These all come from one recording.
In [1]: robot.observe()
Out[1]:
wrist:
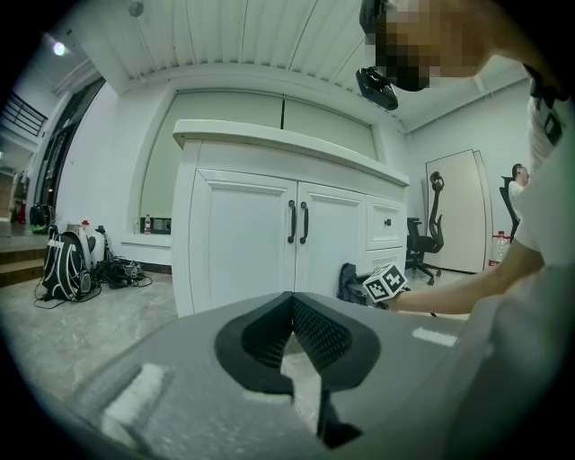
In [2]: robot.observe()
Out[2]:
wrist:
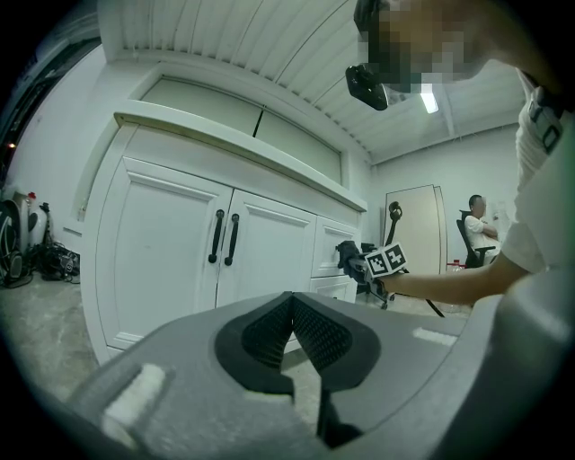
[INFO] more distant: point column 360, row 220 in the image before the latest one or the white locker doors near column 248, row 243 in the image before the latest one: point column 360, row 220 in the image before the latest one
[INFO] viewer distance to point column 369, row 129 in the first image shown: 201.3 centimeters
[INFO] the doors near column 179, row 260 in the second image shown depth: 23.5 centimeters
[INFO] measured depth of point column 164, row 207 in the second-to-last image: 117.5 centimeters
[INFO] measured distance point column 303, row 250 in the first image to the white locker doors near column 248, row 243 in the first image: 15.7 centimeters
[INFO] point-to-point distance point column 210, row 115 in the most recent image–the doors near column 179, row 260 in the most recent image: 189.7 centimeters
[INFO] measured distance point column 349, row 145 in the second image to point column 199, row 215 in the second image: 294.1 centimeters
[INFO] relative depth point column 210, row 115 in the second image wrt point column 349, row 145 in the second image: -107.0 centimeters
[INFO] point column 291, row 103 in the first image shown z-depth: 160.4 centimeters
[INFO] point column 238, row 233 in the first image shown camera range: 33.6 centimeters
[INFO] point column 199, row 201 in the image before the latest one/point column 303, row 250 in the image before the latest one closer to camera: point column 199, row 201 in the image before the latest one
